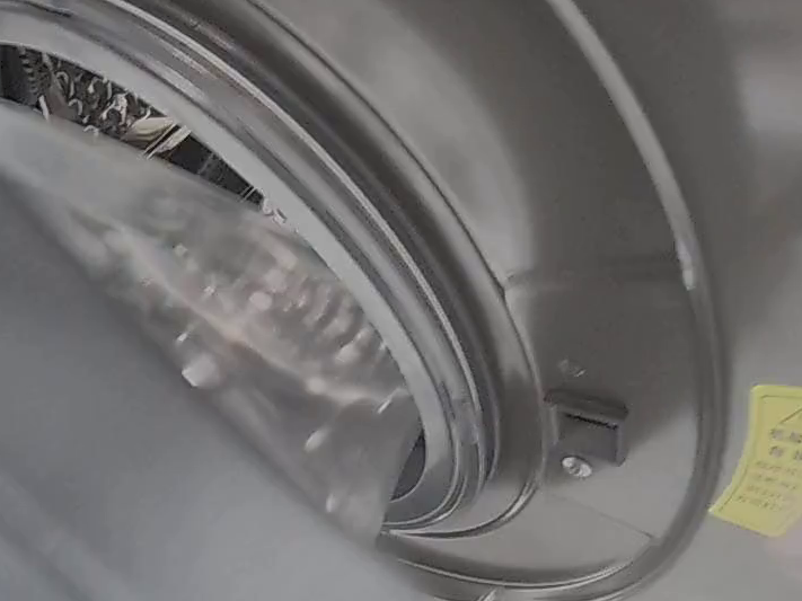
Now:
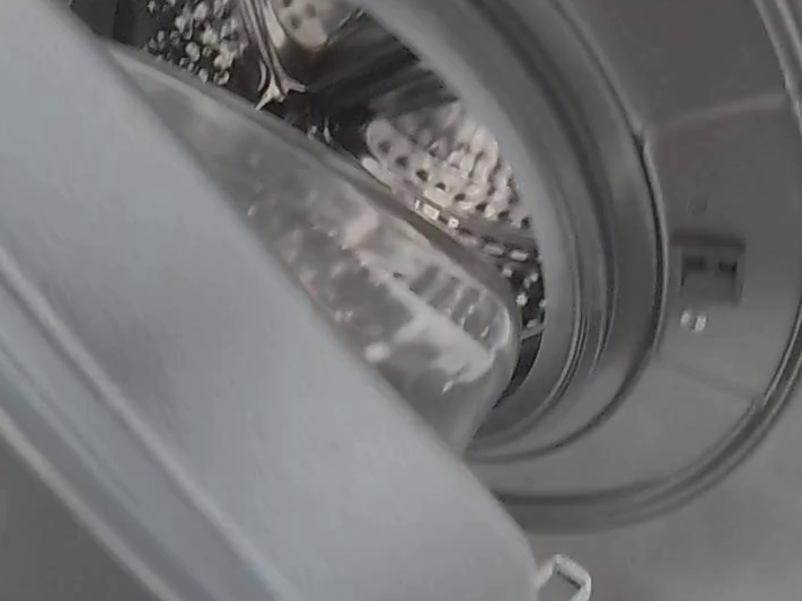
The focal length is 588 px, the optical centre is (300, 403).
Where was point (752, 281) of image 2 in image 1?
[638, 443]
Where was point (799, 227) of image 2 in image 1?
[691, 407]
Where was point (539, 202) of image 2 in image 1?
[402, 351]
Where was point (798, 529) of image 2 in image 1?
out of view
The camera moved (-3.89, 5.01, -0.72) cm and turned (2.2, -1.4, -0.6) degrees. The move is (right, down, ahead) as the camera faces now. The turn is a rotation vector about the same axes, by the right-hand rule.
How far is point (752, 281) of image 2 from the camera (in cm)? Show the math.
Same point in image 1: (638, 443)
Lens distortion: too large to triangulate
Depth by eye: about 13.7 cm
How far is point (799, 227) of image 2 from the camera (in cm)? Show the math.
Same point in image 1: (691, 407)
Lens distortion: too large to triangulate
Depth by eye: about 11.6 cm
